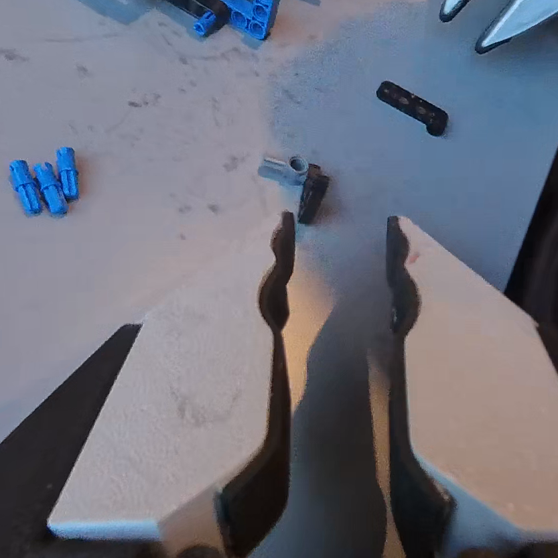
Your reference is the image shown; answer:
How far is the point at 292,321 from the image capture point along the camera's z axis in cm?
16.8

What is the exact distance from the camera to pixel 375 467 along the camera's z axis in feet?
0.505

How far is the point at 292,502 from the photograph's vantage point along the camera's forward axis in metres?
0.146

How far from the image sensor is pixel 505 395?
7.7 centimetres

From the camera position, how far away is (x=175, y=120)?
19.1 cm

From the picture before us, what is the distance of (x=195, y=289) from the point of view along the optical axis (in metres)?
0.105

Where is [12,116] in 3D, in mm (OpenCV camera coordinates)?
(-81, -50, 179)

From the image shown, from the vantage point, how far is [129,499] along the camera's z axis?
0.229 feet

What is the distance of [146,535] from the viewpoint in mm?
66

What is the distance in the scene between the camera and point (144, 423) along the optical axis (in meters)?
0.079
